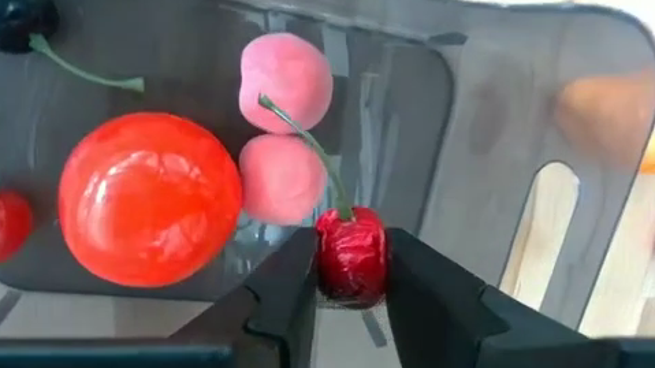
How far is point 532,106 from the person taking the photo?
0.195 metres

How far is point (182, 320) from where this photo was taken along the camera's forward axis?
18.6 cm

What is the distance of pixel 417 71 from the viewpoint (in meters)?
0.175

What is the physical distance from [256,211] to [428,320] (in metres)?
0.088

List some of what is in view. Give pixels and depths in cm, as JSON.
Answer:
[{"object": "big red ball", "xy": [149, 199], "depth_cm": 12.1}, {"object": "container", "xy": [476, 101], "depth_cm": 18.8}, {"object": "red cherry", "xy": [352, 256], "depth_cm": 9.4}]

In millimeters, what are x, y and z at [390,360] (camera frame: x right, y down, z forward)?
(30, 86, 218)

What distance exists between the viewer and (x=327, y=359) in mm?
209

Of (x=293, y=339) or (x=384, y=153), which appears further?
(x=384, y=153)

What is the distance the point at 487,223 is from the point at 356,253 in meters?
0.132

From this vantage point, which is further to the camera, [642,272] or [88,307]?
[642,272]

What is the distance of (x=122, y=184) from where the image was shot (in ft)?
0.392

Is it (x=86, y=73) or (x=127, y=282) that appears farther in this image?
(x=86, y=73)

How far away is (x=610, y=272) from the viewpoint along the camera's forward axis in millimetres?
233

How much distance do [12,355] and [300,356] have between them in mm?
42

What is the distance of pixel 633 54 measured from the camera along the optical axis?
105mm

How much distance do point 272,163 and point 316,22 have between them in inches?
2.23

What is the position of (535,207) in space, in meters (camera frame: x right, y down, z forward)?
(0.098, 0.011, 0.211)

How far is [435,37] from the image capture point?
0.174 m
